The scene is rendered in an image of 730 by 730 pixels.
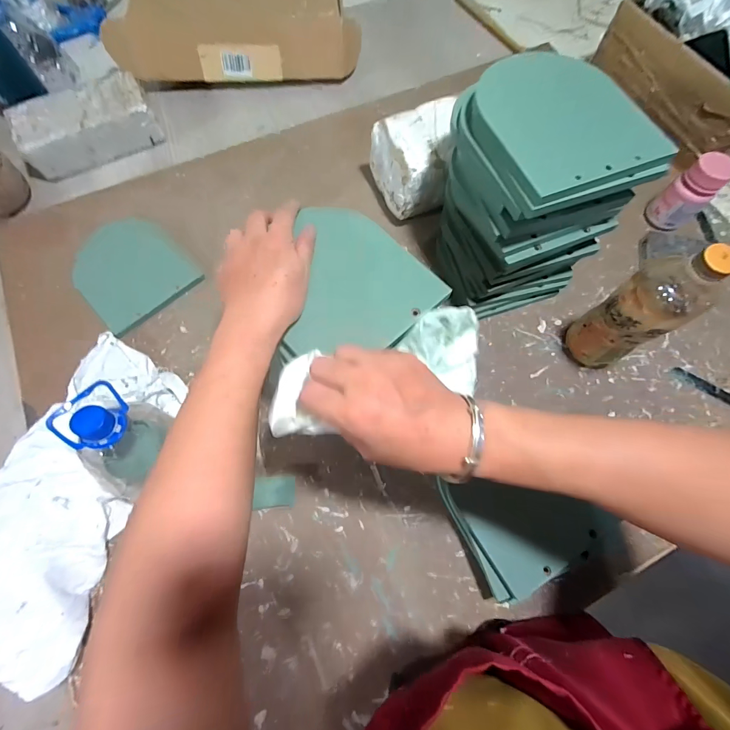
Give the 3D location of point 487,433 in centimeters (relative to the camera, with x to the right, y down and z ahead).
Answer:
(8.1, 4.5, 22.8)

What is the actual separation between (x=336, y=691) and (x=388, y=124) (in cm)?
69.3

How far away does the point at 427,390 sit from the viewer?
0.239 meters

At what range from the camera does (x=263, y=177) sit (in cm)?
60.5

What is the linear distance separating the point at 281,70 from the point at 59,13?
50.7 centimetres

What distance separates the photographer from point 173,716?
170 mm

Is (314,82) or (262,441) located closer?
(262,441)

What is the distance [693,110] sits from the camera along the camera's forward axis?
0.573 meters

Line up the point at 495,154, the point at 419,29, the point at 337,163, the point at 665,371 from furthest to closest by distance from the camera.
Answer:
the point at 419,29 → the point at 337,163 → the point at 665,371 → the point at 495,154

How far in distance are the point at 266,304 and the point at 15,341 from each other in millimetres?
460

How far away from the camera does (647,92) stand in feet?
2.045

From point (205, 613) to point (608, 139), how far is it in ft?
1.635

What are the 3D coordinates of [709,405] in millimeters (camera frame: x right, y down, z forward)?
(468, 55, 472)

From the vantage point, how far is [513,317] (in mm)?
513

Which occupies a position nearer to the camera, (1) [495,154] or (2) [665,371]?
(1) [495,154]

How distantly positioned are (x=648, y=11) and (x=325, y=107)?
57.9cm

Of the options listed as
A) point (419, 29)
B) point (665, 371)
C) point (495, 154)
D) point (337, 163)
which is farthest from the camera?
point (419, 29)

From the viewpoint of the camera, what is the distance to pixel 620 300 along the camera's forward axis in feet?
1.251

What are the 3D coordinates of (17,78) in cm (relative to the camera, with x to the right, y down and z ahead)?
(-57.6, -47.6, 57.7)

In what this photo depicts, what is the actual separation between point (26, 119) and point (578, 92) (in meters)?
0.777

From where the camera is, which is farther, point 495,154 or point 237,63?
point 237,63

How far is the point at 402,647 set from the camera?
1.233 feet

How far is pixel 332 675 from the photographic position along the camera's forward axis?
365 millimetres
